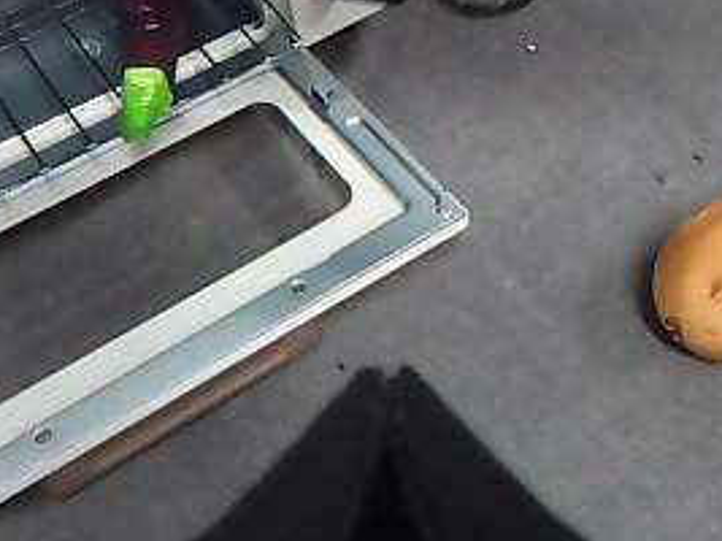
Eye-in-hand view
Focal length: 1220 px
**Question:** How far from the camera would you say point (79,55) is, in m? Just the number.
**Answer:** 0.65

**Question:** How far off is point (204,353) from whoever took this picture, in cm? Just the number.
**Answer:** 52

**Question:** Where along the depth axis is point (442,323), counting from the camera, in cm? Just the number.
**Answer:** 58

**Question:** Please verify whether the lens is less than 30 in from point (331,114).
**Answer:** Yes

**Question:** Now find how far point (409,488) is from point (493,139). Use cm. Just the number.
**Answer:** 55

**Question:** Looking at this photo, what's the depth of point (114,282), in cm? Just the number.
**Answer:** 60

